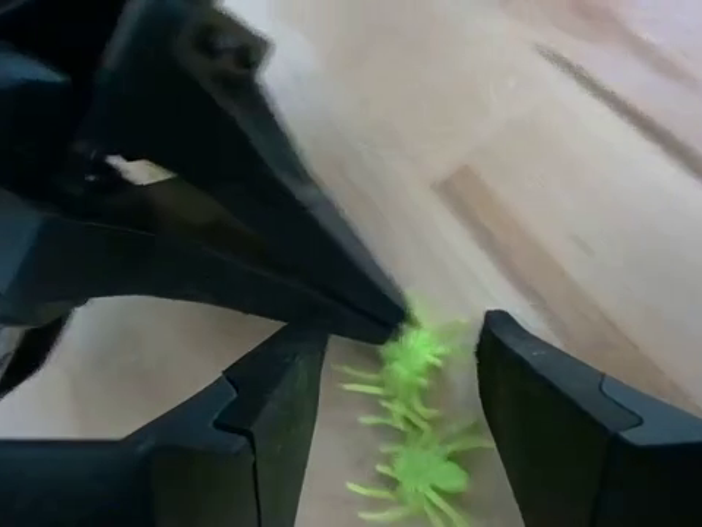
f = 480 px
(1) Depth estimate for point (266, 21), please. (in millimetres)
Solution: Roughly 165 millimetres from the viewpoint.
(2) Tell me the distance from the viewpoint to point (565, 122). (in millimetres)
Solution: Approximately 110 millimetres.
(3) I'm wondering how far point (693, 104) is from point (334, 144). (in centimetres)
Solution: About 8.7 centimetres, straight-line.
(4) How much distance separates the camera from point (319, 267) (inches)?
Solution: Somewhere near 4.0 inches.
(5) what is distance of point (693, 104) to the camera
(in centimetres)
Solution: Around 9.8 centimetres.
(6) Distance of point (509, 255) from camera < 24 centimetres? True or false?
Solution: true
